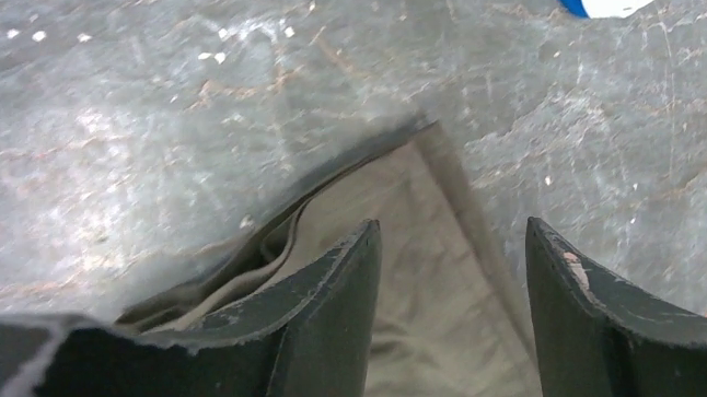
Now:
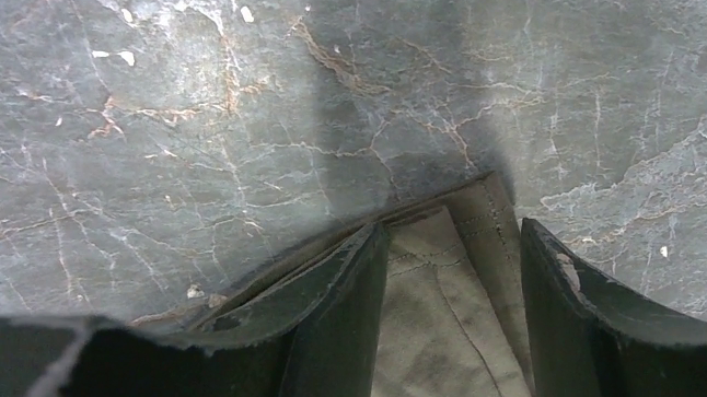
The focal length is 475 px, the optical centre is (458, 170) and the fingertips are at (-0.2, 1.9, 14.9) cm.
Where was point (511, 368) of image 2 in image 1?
[465, 248]
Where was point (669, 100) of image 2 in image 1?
[527, 78]
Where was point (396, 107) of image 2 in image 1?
[374, 85]
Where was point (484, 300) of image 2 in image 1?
[443, 200]
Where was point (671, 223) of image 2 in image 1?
[547, 160]
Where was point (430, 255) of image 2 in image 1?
[402, 181]
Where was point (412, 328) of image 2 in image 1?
[395, 234]
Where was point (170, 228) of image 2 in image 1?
[234, 171]
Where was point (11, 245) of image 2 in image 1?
[128, 187]
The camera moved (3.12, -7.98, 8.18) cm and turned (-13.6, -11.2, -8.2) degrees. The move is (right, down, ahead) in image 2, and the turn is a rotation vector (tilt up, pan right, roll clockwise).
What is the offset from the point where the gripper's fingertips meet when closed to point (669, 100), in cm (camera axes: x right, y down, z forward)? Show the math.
Same point in image 1: (527, 78)
Lens distortion: small
Without the rotation = (527, 78) rotated by (13.6, 11.2, 8.2) degrees = (659, -36)
Shift in y = -36 − 100 = -136 px
Pixels from centre = -36 − 170 = -206 px
Depth = (focal length × move down − pixels from centre × move ahead) / shift = (475 × (-7.98) − (-206) × 8.18) / (-136) = (-3790.5 − (-1685.08)) / (-136) = -2105.42 / (-136) = 15.5 cm
Right of the camera = (x − centre x) × depth / focal length = (669 − 458) × 15.5 / 475 = 6.9 cm
Down from the camera = (y − centre y) × depth / focal length = (100 − 170) × 15.5 / 475 = -2.3 cm
From the fingertips = (right, down, depth) − fingertips = (6.9, -2.3, 15.5) − (-0.2, 1.9, 14.9) = (7.1, -4.2, 0.6) cm
Is that point where the fingertips would close? no
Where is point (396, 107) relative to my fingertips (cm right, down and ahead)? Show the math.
Same point in image 1: (374, 85)
Lens distortion: small
Without the rotation = (374, 85) rotated by (13.6, 11.2, 8.2) degrees = (487, -42)
Shift in y = -42 − 107 = -149 px
Pixels from centre = -42 − 170 = -212 px
Depth = (focal length × move down − pixels from centre × move ahead) / shift = (475 × (-7.98) − (-212) × 8.18) / (-149) = (-3790.5 − (-1734.16)) / (-149) = -2056.34 / (-149) = 13.8 cm
Right of the camera = (x − centre x) × depth / focal length = (396 − 458) × 13.8 / 475 = -1.8 cm
Down from the camera = (y − centre y) × depth / focal length = (107 − 170) × 13.8 / 475 = -1.8 cm
From the fingertips = (right, down, depth) − fingertips = (-1.8, -1.8, 13.8) − (-0.2, 1.9, 14.9) = (-1.6, -3.7, -1.1) cm
Is that point where the fingertips would close? no
